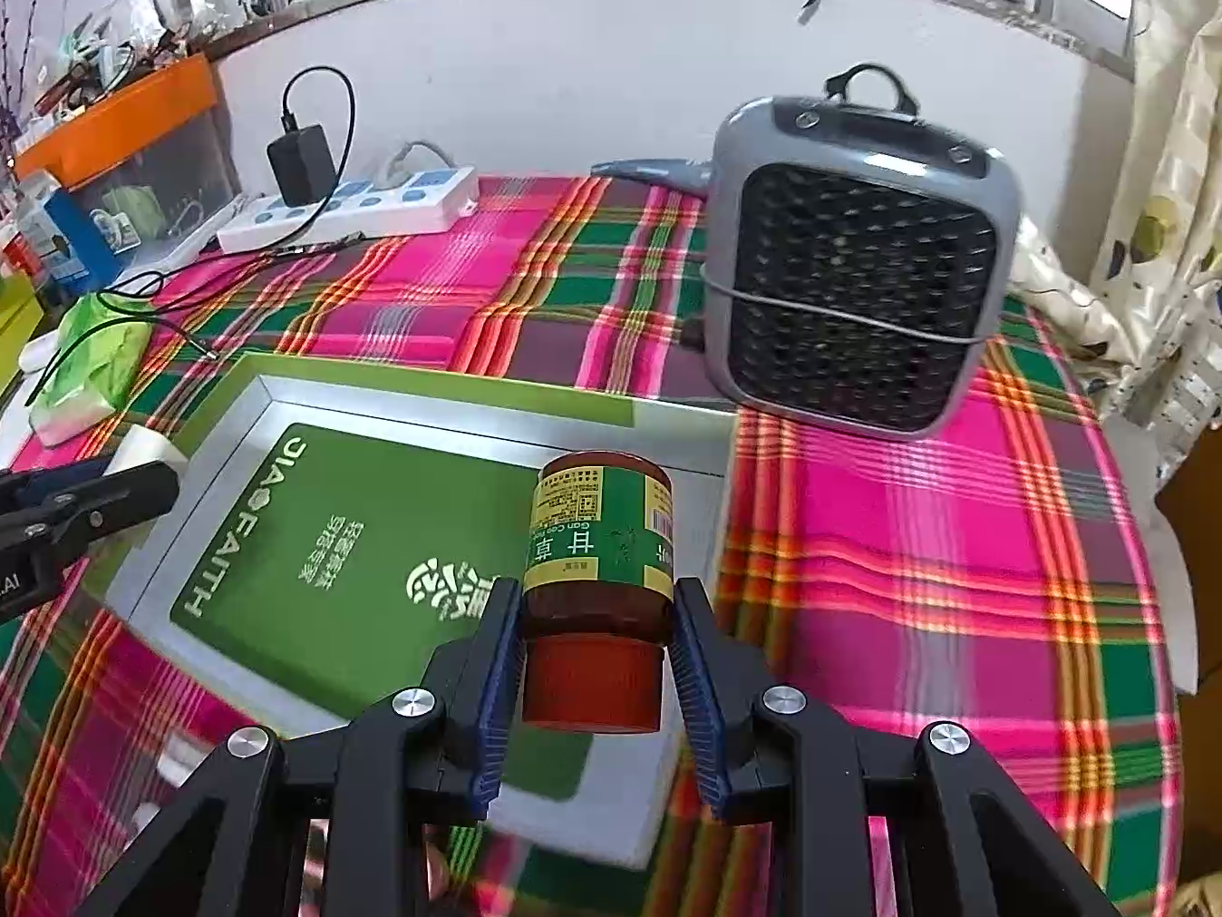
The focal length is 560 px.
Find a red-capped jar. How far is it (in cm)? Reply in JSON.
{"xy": [602, 524], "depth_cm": 10.5}
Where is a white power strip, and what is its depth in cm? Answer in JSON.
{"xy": [425, 204], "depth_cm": 36.7}
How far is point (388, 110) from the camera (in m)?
0.50
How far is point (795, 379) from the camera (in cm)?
20.7
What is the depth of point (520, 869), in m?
0.13
